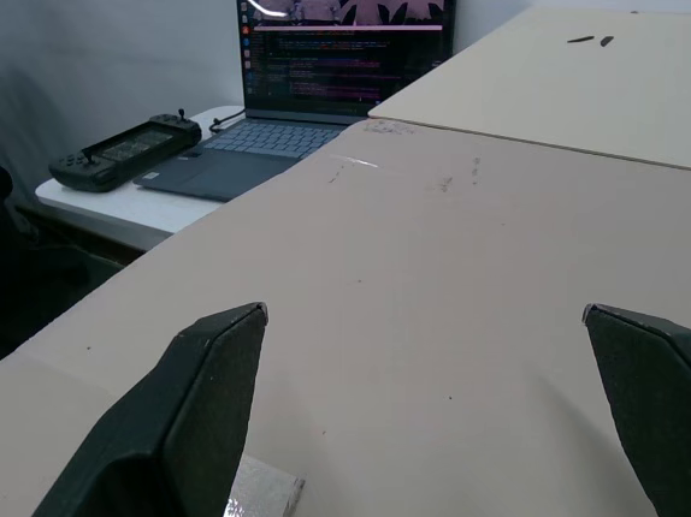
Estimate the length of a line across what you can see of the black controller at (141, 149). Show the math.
Actual span ≈ 21.6 cm
Opposite edges: (63, 184), (198, 124)
Span in pixels = √((198 - 63)² + (184 - 124)²) = 148 px
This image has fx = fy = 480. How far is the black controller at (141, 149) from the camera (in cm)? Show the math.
Distance from the camera = focal length × actual span / span in pixels = 480 × 21.6 / 148 = 70.1 cm
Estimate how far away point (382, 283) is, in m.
0.177
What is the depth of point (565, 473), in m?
0.114
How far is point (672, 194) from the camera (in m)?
0.221
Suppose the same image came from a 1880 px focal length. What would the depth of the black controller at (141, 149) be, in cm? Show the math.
Distance from the camera = focal length × actual span / span in pixels = 1880 × 21.6 / 148 = 274.4 cm
